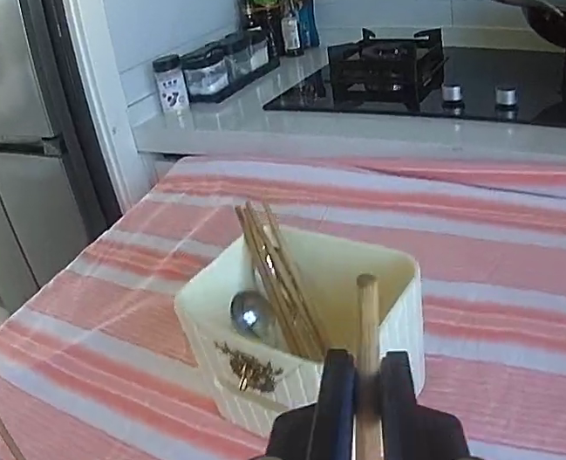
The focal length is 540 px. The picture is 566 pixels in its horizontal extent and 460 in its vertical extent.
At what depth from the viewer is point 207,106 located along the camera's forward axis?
1.025m

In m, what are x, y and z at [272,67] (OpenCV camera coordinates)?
(-0.030, -0.372, 1.197)

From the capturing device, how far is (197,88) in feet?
3.396

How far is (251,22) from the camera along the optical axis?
1.215m

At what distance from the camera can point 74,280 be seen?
0.687 metres

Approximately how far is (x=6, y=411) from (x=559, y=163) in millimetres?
717

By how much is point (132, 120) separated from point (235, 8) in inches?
16.54

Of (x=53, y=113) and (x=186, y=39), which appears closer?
(x=53, y=113)

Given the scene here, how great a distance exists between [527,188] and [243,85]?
66.8 cm

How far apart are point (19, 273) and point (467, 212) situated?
1430 millimetres

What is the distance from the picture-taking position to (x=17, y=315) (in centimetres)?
64.7

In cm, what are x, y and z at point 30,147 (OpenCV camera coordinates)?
(-59.9, -18.6, 115.1)

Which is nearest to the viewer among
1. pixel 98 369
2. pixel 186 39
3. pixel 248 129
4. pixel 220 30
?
pixel 98 369

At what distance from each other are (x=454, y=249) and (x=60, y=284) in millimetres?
510

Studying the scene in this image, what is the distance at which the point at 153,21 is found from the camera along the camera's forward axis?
1001 mm

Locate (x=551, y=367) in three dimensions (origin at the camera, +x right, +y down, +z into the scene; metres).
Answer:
(0.230, 0.122, 0.413)

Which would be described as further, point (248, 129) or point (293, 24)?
point (293, 24)

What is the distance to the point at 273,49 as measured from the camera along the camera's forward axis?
1.206 meters

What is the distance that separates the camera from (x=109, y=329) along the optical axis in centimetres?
58.1

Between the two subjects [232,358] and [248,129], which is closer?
[232,358]

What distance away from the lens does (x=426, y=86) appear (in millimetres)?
914

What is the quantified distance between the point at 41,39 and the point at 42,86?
0.402ft

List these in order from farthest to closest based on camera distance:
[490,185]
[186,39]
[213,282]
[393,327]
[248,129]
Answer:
[186,39], [248,129], [490,185], [213,282], [393,327]
